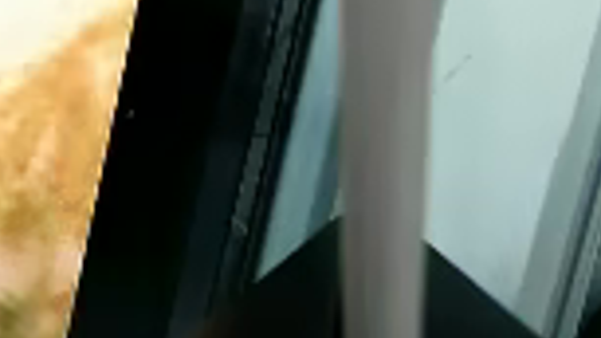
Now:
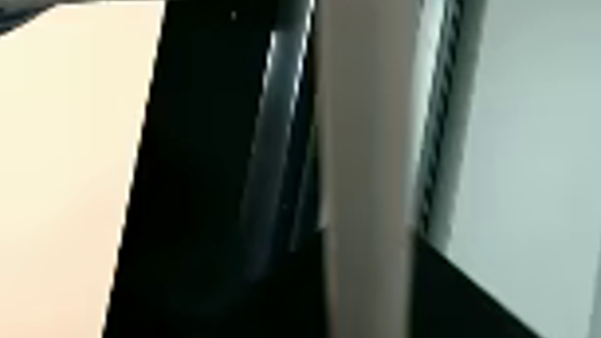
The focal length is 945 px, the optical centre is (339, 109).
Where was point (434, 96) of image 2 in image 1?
out of view
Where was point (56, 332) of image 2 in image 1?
[99, 2]
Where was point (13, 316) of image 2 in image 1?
out of view
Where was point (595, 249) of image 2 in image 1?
out of view
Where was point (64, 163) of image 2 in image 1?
out of view
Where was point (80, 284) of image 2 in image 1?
out of view
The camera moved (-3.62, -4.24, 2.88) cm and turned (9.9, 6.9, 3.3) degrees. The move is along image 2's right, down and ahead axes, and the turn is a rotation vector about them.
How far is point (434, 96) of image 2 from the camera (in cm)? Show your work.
In image 1: out of view, so can't triangulate
Depth by eye ≈ 32.1 cm
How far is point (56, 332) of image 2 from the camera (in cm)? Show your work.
In image 1: (99, 2)
Lens distortion: small
With the camera's turn undone = (99, 2) rotated by (-9.9, -6.9, -3.3) degrees = (-27, 183)
Shift in y = 183 - 332 = -149 px
Pixels from centre = 183 - 109 = 74 px
Depth = (focal length × move down - pixels from centre × move ahead) / shift = (945 × (-4.24) - 74 × 2.88) / (-149) = (-4006.8 - 213.12) / (-149) = -4219.92 / (-149) = 28.3 cm
